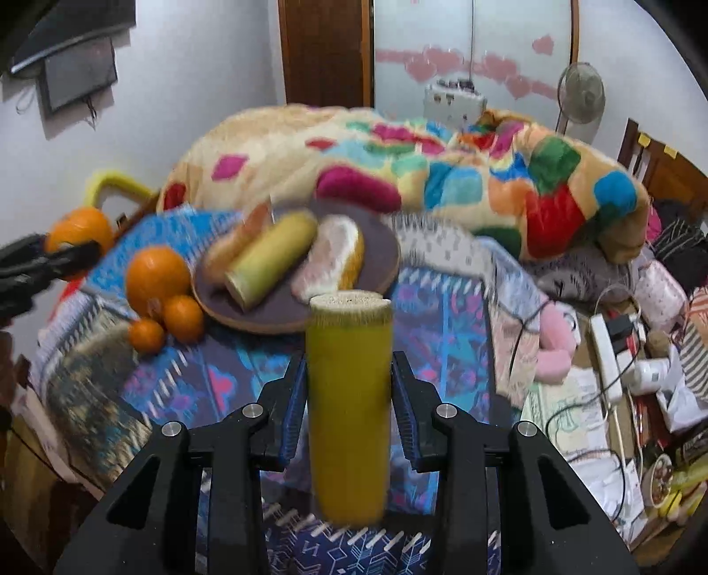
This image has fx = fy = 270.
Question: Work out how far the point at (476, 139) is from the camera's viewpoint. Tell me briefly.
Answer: The camera sees the point at (476, 139) at a depth of 802 millimetres.

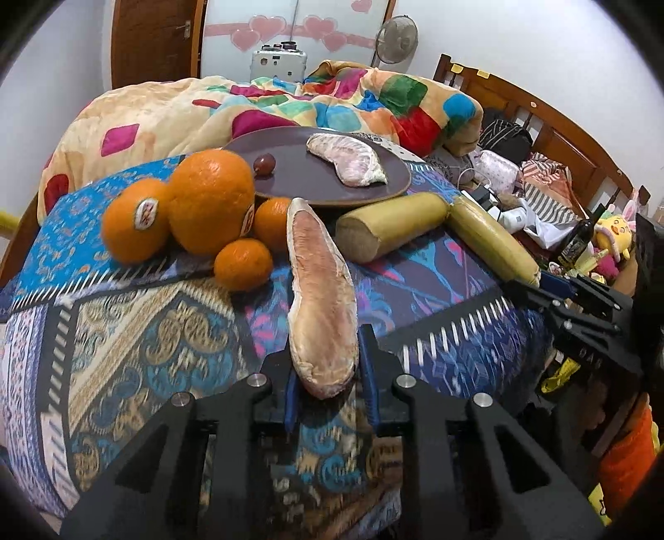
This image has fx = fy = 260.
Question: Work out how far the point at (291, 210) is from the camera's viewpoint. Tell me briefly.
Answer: The camera sees the point at (291, 210) at a depth of 129 millimetres.

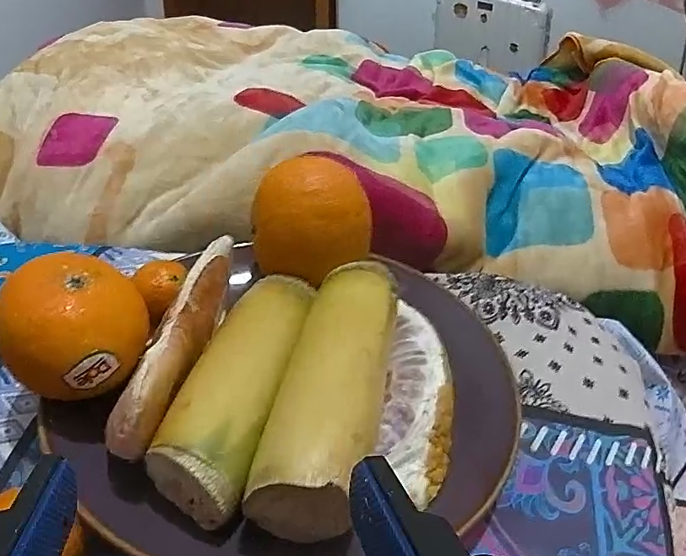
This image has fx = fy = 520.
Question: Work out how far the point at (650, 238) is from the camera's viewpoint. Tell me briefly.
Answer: The camera sees the point at (650, 238) at a depth of 458 millimetres.

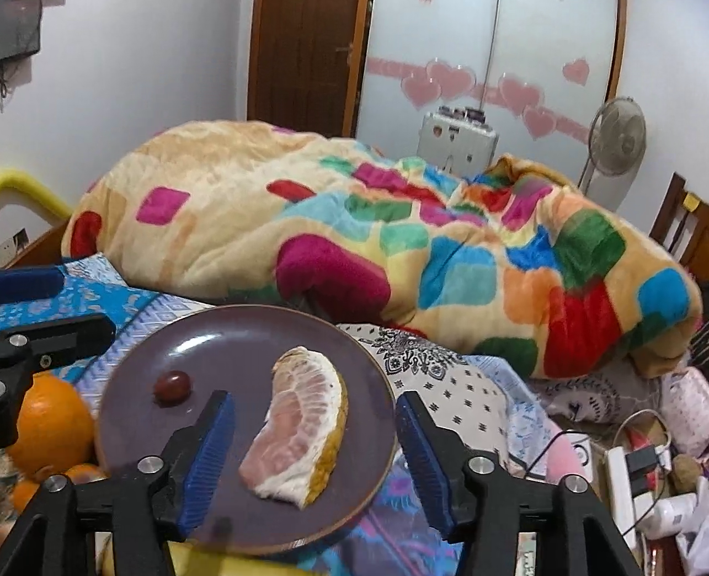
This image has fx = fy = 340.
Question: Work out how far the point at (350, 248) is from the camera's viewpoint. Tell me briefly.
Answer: The camera sees the point at (350, 248) at a depth of 457 millimetres.

